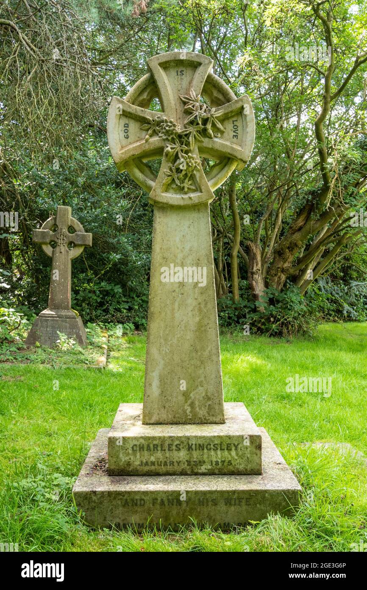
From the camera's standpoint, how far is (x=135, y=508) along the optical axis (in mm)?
2840

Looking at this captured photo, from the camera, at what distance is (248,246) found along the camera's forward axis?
12.1 metres

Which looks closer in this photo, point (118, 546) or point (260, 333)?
point (118, 546)

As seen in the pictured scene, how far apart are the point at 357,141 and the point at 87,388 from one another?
295 inches

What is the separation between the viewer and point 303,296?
38.3 ft

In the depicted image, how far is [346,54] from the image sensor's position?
847cm

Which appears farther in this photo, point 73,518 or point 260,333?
point 260,333

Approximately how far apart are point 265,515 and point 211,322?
4.05ft

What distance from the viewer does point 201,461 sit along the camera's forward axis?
3039 mm

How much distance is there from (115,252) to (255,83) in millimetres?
4717

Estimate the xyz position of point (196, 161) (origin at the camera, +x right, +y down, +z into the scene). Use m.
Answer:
(0.09, -0.91, 3.27)

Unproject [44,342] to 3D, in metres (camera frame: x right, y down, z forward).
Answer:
(-2.34, 0.79, 8.03)

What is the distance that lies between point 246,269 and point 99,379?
24.8 ft

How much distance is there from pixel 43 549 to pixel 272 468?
4.90 ft

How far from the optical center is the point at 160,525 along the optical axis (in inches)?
112

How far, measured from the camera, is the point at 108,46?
423 inches

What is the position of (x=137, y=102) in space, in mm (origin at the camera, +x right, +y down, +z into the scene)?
(-328, -1383, 3438)

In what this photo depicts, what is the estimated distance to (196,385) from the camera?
3244mm

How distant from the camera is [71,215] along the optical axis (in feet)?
33.0

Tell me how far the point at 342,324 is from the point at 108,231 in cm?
680
